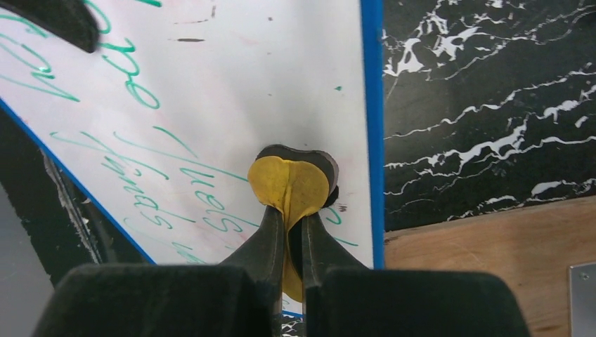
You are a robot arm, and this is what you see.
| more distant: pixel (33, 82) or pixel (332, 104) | pixel (33, 82) |
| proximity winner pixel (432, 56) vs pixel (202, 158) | pixel (202, 158) |
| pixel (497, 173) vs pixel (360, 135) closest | pixel (360, 135) |
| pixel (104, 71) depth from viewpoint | 0.131 m |
